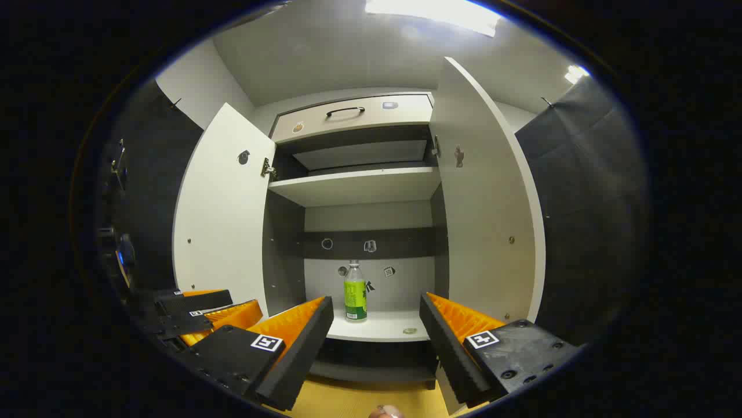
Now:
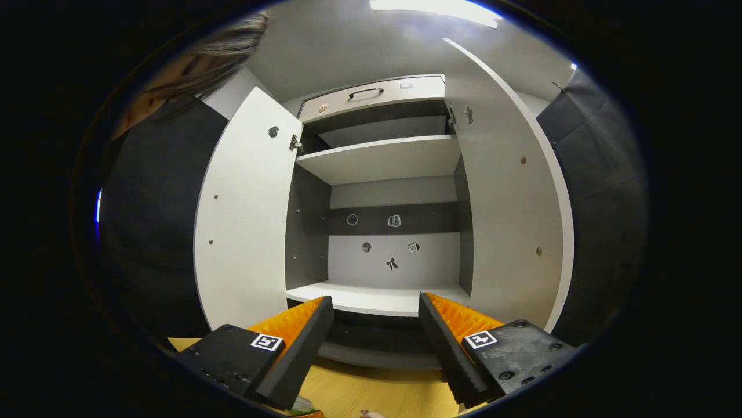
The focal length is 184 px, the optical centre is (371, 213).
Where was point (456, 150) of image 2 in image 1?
[436, 179]
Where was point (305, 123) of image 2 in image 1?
[278, 143]
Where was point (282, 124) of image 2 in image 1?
[253, 148]
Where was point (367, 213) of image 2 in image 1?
[342, 237]
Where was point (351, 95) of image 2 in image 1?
[329, 114]
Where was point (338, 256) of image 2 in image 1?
[314, 279]
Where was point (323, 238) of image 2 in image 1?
[299, 261]
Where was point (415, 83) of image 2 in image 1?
[400, 102]
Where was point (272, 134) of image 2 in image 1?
[243, 161]
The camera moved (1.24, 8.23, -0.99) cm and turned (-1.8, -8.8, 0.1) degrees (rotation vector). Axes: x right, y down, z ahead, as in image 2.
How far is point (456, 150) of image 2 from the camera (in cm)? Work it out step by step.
Match in image 1: (436, 179)
Lens distortion: too large to triangulate
Depth by eye ≈ 45.0 cm
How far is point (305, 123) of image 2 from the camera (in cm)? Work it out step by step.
Match in image 1: (278, 143)
Lens distortion: too large to triangulate
Depth by eye ≈ 53.5 cm
